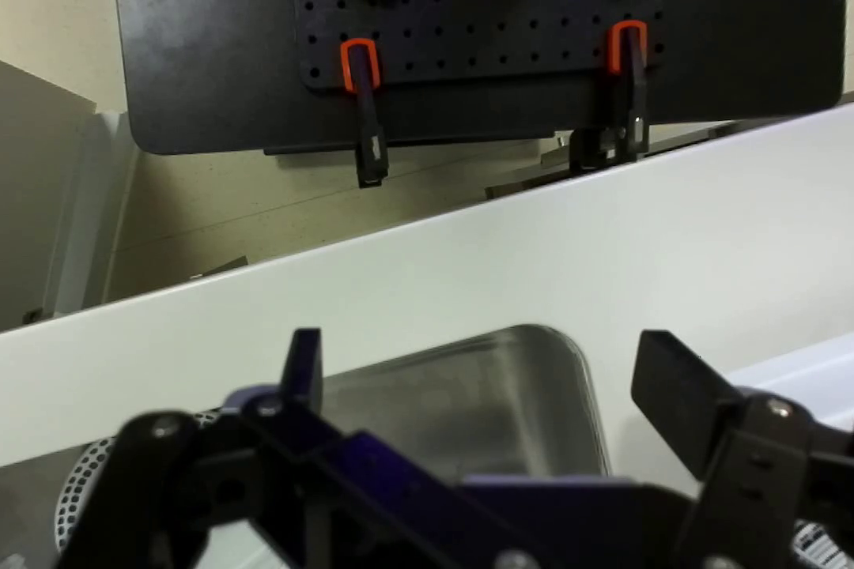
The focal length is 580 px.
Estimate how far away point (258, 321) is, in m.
0.458
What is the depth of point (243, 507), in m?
0.115
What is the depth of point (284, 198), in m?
1.318
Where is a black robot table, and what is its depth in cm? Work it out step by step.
Pixel: (214, 103)
Opposite edges: (126, 94), (840, 94)
Span in the image = 840 - 126 = 714 px
Physical span ≈ 61.1 cm
Depth = focal length * physical span / span in the image = 580 * 61.1 / 714 = 49.6 cm
